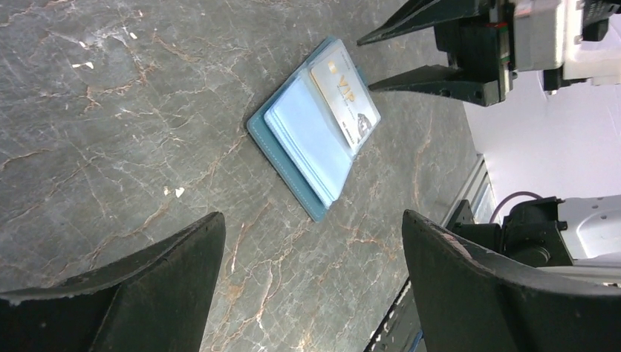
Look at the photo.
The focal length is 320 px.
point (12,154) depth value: 0.138 m
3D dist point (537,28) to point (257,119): 0.185 m
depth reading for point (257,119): 0.230 m
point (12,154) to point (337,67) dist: 0.242 m
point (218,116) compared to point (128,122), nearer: Point (128,122)
